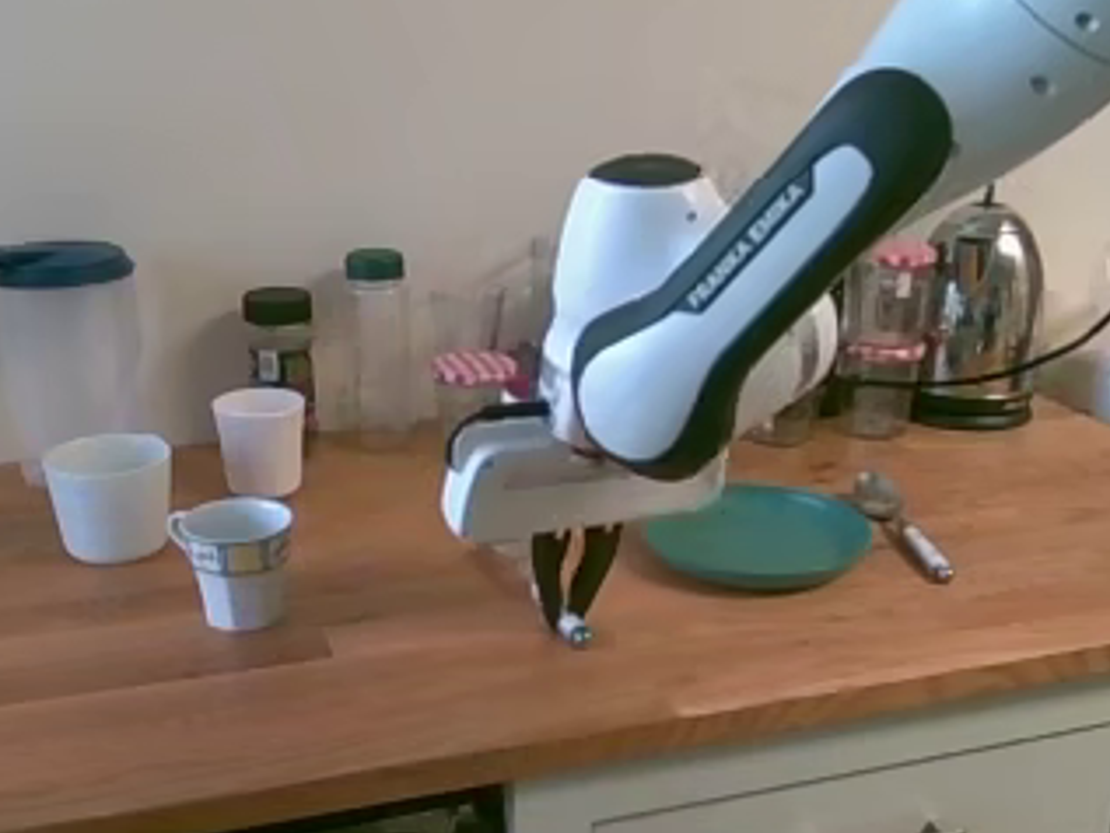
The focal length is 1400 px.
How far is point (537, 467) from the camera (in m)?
0.91
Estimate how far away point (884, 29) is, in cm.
64.0
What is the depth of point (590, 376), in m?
0.75
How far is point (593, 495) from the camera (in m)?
0.94
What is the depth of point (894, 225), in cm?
65.1
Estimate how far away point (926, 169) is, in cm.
62.6
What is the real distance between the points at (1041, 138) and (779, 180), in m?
0.12
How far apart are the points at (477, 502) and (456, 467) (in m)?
0.03
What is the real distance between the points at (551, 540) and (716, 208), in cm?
26.2
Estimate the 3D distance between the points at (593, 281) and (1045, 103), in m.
0.28
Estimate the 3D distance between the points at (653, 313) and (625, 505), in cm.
25.5
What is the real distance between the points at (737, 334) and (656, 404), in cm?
5.7
